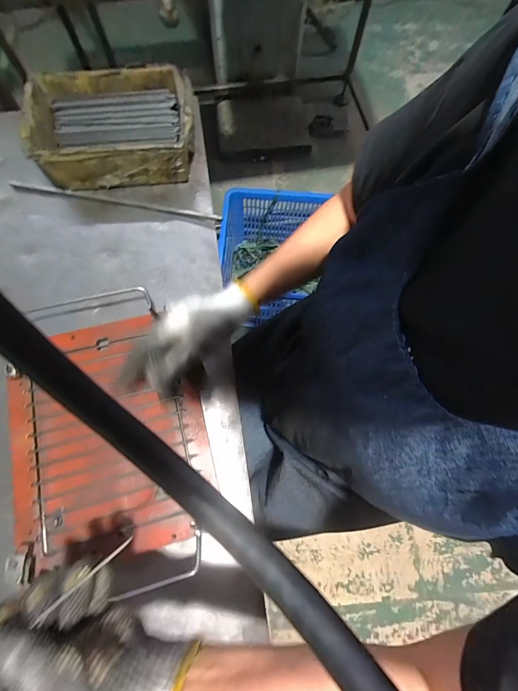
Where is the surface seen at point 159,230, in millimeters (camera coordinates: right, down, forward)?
(-167, -193, 500)

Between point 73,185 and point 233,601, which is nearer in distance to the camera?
point 233,601

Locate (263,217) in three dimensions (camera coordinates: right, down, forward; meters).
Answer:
(0.017, -0.498, 1.152)

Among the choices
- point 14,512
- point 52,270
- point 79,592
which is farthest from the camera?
point 52,270

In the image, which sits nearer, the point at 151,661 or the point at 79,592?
the point at 151,661

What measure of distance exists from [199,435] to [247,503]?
0.356 feet

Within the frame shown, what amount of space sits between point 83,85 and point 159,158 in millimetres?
221

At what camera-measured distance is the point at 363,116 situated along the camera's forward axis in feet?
5.260

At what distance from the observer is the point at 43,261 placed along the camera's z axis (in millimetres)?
473

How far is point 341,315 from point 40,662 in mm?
335

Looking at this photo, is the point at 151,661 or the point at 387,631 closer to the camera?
the point at 151,661

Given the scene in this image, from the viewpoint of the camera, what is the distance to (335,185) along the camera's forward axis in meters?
1.393

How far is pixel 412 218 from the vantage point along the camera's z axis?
0.658 ft

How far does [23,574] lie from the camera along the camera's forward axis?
1.081ft

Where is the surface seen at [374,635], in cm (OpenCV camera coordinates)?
(36.2, 90.8, 93.1)

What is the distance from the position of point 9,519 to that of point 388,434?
447 mm

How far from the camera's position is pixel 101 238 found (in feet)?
1.602

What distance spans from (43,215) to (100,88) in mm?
251

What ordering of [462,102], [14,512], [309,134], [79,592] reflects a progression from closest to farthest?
[462,102] → [79,592] → [14,512] → [309,134]

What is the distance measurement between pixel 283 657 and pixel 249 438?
0.417m

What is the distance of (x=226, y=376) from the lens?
0.444m

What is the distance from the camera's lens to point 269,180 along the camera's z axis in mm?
1372

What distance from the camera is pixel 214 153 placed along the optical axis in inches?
54.20
